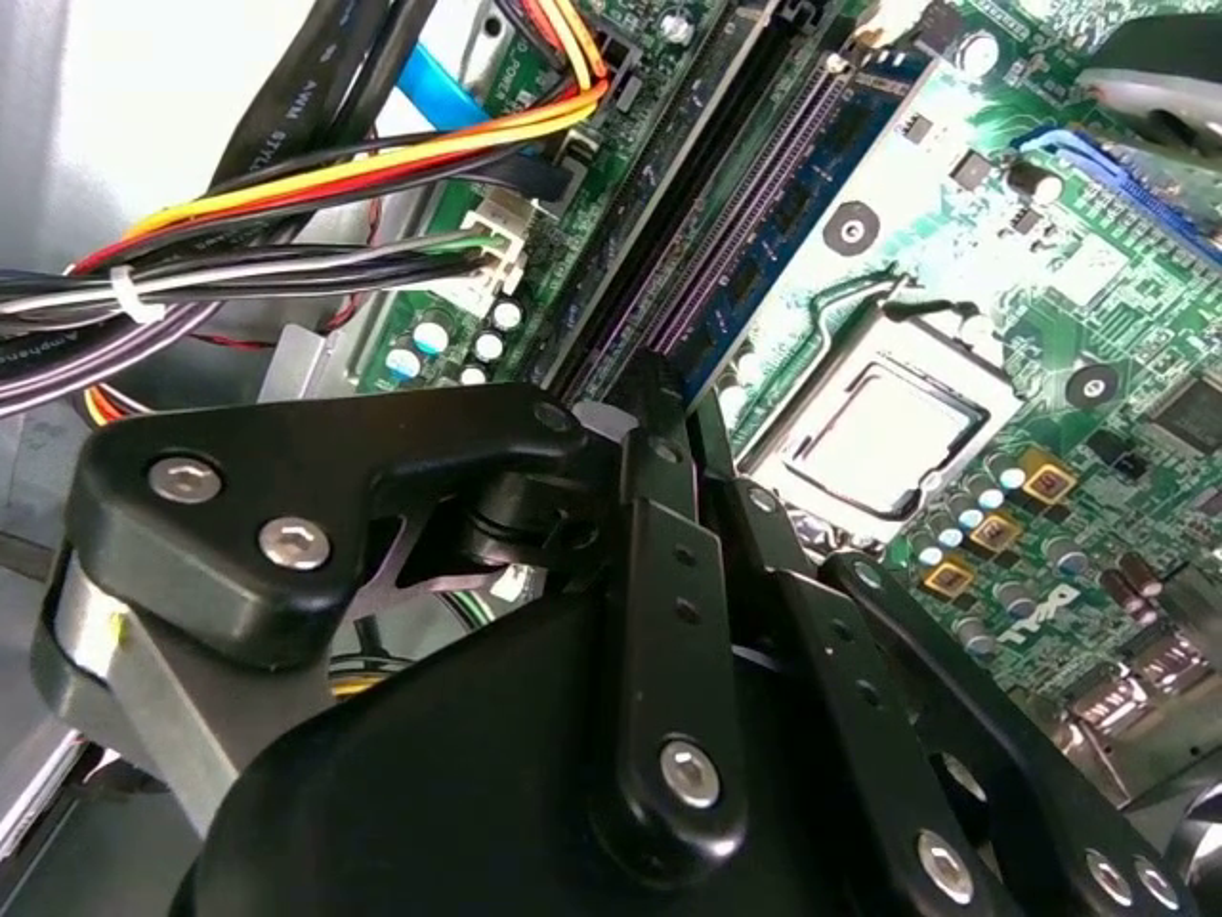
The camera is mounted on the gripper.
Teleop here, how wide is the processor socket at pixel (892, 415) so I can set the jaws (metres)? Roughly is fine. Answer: 0.05 m.
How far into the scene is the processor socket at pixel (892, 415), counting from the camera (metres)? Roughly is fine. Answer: 0.18 m.
